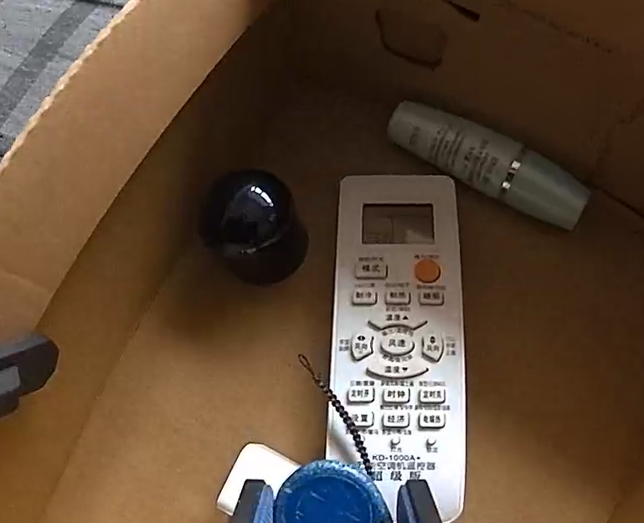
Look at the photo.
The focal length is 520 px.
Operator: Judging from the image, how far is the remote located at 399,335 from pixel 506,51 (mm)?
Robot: roughly 111 millimetres
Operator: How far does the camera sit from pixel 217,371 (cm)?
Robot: roughly 20.4 centimetres
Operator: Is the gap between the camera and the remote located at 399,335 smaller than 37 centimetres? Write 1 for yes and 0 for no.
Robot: 1
